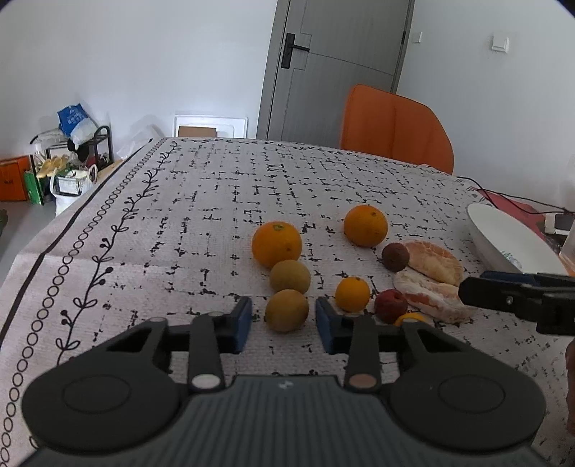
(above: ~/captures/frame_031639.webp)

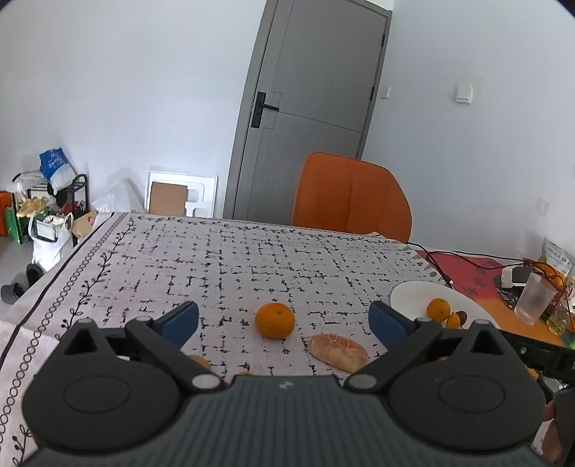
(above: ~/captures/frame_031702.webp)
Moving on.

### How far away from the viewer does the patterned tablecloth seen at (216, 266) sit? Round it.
About 38cm

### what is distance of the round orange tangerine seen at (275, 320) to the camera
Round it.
About 27cm

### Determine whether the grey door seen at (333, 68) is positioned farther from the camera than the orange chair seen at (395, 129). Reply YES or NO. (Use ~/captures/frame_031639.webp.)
YES

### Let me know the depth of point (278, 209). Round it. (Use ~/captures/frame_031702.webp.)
About 183cm

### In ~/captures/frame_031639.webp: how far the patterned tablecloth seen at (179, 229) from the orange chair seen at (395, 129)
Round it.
About 81cm

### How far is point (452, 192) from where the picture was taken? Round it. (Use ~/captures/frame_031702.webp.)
About 101cm

